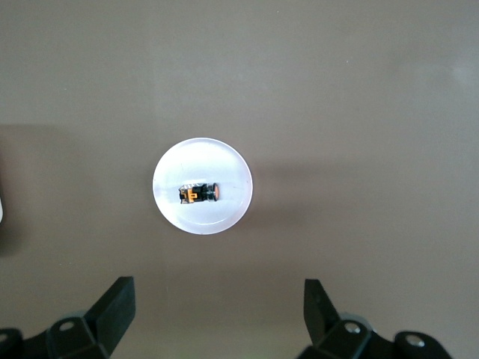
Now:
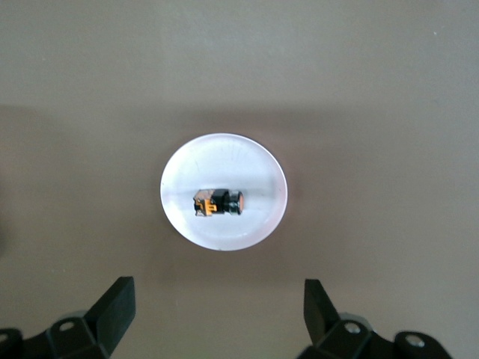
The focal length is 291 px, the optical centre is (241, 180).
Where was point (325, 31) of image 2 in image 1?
[270, 62]
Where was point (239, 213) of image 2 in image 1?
[215, 200]
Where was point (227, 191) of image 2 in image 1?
[205, 184]
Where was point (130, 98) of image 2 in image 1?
[129, 115]
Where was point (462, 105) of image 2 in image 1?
[375, 111]
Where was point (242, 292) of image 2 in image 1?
[223, 274]
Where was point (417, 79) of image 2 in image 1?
[340, 93]
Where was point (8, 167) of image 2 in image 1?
[30, 173]
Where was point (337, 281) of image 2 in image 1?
[301, 259]
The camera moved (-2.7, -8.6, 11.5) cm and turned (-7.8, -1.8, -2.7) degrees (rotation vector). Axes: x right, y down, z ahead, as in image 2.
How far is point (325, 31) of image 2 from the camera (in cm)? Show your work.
Same point in image 1: (270, 62)
Lens distortion: small
Corrected for the turn = (270, 62) rotated by (7.8, 1.8, 2.7) degrees = (289, 14)
Shift in x = 289 − 325 = -36 px
Pixels from centre = 289 − 241 = 48 px
Depth = (focal length × move right − pixels from centre × move ahead) ÷ shift = (291 × (-2.7) − 48 × 11.5) ÷ (-36) = (-785.7 − 552) ÷ (-36) = -1337.7 ÷ (-36) = 37.2 cm
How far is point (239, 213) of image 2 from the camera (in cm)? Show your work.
Same point in image 1: (215, 200)
Lens distortion: small
Corrected for the turn = (215, 200) rotated by (7.8, 1.8, 2.7) degrees = (224, 159)
Shift in y = 159 − 213 = -54 px
Pixels from centre = 159 − 180 = -21 px
Depth = (focal length × move down − pixels from centre × move ahead) ÷ shift = (291 × (-8.6) − (-21) × 11.5) ÷ (-54) = (-2502.6 − (-241.5)) ÷ (-54) = -2261.1 ÷ (-54) = 41.9 cm
